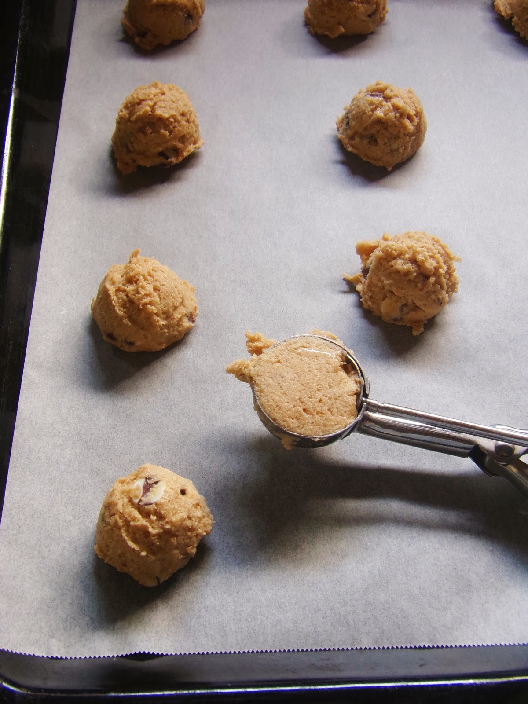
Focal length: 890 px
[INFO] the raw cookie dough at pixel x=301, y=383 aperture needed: 4.3 centimetres.
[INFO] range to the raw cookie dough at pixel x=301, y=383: 30.1 centimetres.
